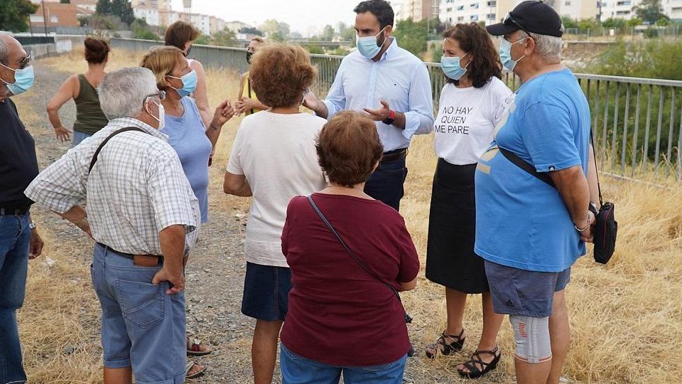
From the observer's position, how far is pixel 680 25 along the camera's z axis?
6347cm

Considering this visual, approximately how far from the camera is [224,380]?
3.87 meters

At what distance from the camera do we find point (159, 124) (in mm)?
2804

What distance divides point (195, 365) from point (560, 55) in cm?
263

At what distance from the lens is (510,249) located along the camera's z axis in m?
2.97

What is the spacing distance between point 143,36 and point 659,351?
54925 millimetres

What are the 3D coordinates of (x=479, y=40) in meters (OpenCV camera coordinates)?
(0.78, -0.86, 3.82)

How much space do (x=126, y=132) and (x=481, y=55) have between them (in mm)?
2078

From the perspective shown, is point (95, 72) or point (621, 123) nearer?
point (95, 72)

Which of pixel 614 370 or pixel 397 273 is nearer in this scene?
pixel 397 273

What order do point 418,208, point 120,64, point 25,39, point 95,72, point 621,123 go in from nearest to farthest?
point 95,72 < point 418,208 < point 621,123 < point 120,64 < point 25,39

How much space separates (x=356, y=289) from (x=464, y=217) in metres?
1.64

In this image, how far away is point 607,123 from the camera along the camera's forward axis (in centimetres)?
894

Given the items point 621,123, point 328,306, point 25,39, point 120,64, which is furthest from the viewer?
point 25,39

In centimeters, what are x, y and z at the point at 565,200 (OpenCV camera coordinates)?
(95, 4, 288)

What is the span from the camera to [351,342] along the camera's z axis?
2336 mm

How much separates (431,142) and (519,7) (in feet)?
24.4

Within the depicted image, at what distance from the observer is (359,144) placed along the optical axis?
7.65 ft

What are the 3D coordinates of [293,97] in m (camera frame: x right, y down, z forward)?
(-0.22, -0.43, 3.02)

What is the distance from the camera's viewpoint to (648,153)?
9360 mm

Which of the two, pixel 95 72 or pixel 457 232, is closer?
pixel 457 232

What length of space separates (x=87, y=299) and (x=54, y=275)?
2.15 ft

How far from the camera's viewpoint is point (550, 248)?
2899 mm
